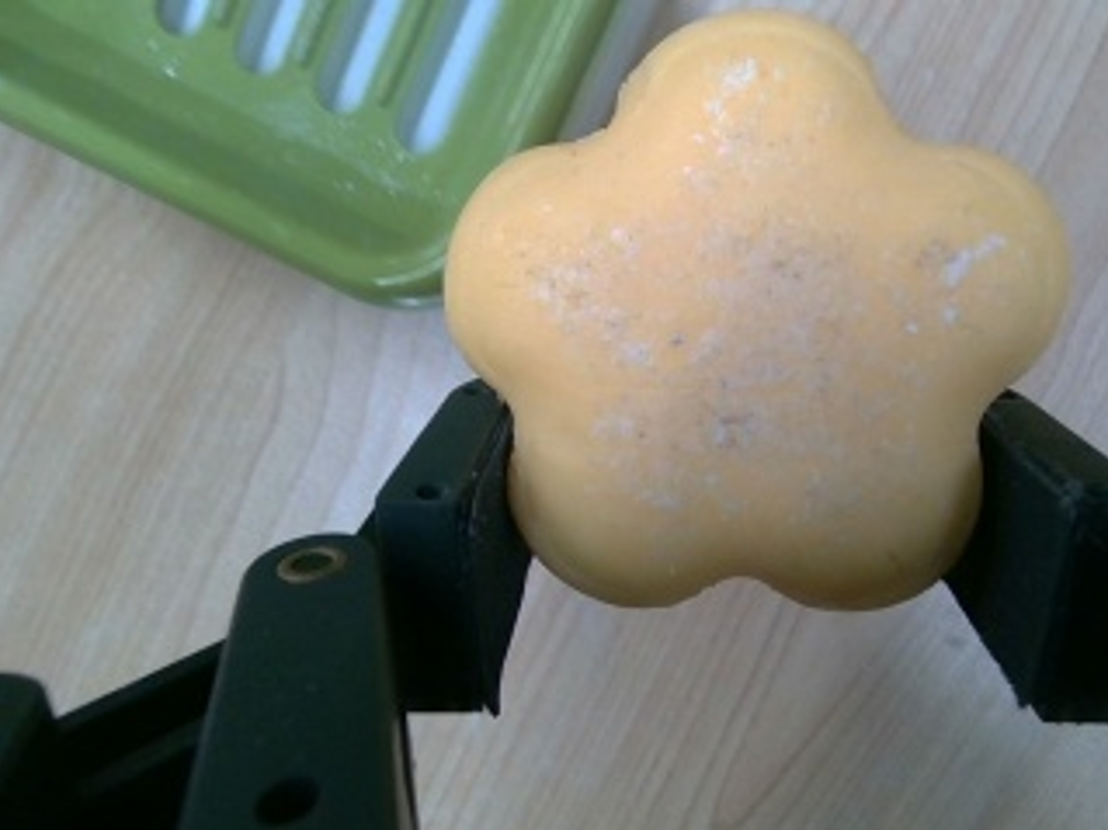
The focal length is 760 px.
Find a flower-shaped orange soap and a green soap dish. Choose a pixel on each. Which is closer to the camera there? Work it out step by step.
Flower-shaped orange soap: at (758, 283), depth ≈ 6.2 cm
Green soap dish: at (314, 119), depth ≈ 14.0 cm
Depths: 6.2 < 14.0
Closer: flower-shaped orange soap
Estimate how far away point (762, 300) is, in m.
0.062
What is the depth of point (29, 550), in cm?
16.8
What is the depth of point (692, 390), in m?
0.063
